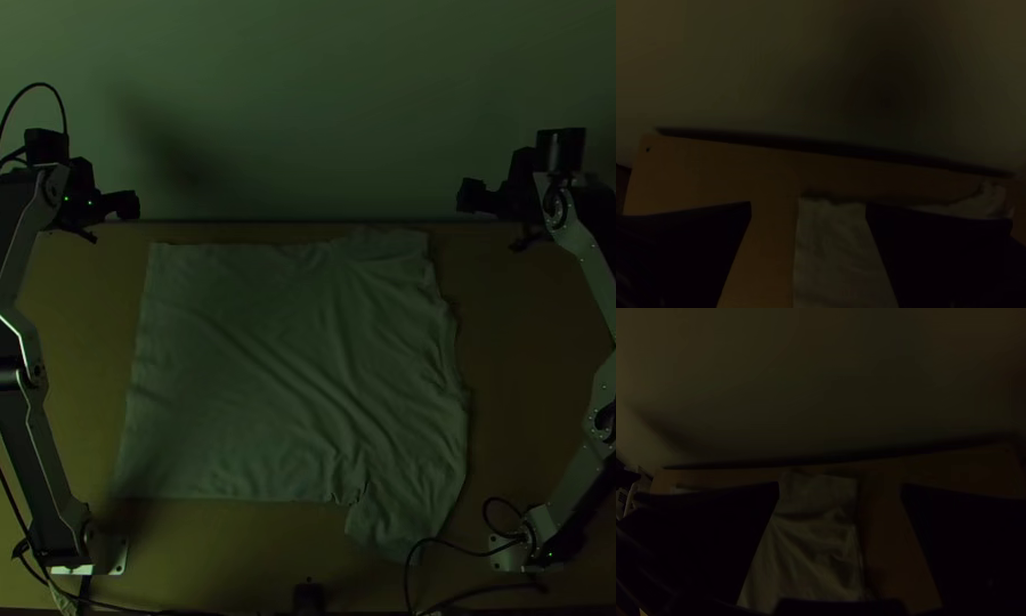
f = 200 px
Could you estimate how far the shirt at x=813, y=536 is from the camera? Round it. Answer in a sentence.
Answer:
It's roughly 33 centimetres from the lens.
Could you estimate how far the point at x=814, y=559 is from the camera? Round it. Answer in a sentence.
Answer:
It's roughly 31 centimetres from the lens.
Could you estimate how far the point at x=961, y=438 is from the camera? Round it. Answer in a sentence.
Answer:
It's roughly 32 centimetres from the lens.
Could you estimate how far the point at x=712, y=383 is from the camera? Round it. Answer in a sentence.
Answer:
It's roughly 26 centimetres from the lens.
